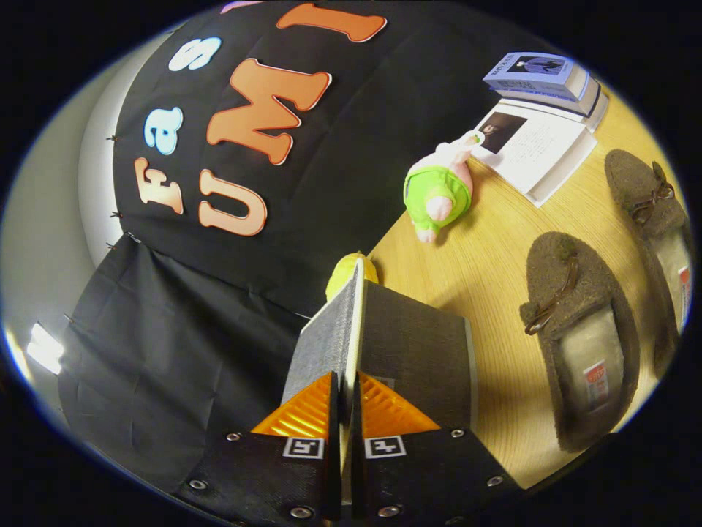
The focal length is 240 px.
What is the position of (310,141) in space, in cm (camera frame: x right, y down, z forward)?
(-11.2, -39.6, 59.1)

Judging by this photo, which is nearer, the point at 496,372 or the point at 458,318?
the point at 496,372

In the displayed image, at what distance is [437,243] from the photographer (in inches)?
17.20

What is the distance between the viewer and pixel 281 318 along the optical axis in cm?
110.3

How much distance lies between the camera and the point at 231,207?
806mm

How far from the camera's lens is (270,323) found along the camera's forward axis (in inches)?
42.09

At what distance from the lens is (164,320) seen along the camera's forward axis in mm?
876

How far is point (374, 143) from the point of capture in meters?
0.572

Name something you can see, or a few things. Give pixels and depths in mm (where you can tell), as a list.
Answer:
- counter (477, 249): 324 mm
- square black-and-white marker (303, 447): 58 mm
- storage box lid (354, 322)

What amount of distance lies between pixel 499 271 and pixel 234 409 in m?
1.109

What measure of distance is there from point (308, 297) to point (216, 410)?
779mm

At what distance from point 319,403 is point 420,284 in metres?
0.363

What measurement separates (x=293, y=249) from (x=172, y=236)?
69.5 centimetres

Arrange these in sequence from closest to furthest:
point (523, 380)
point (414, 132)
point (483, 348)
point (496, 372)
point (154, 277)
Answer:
point (523, 380), point (496, 372), point (483, 348), point (414, 132), point (154, 277)

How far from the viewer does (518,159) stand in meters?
0.246

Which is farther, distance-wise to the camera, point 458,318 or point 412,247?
point 412,247

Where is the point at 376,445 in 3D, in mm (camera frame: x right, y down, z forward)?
(10, 74, 61)

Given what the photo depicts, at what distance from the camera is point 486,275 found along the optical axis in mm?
288
